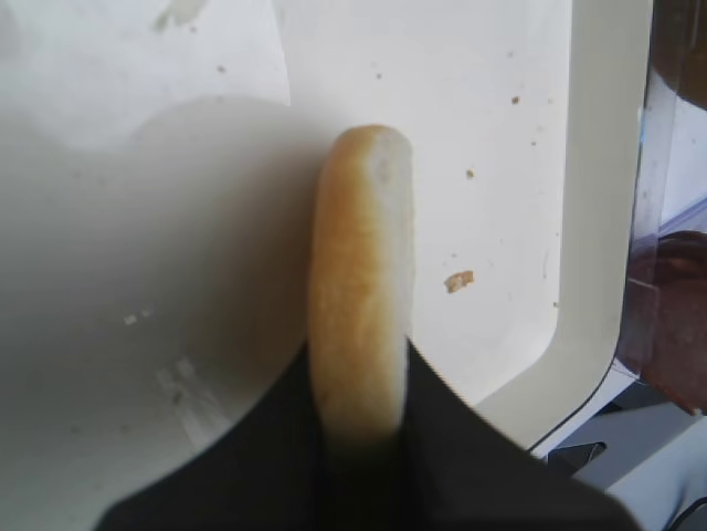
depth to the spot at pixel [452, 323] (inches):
7.9
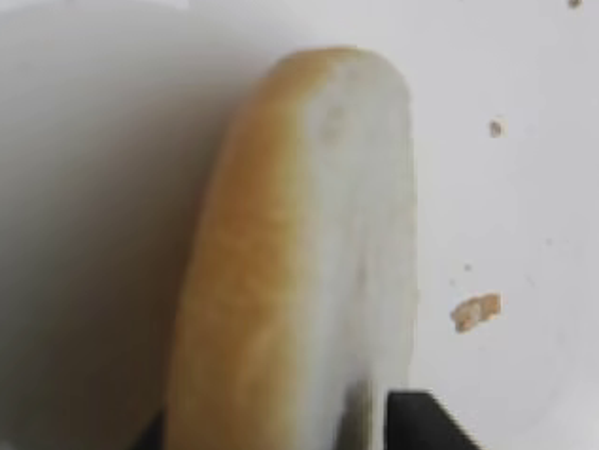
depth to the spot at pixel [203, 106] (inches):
5.5
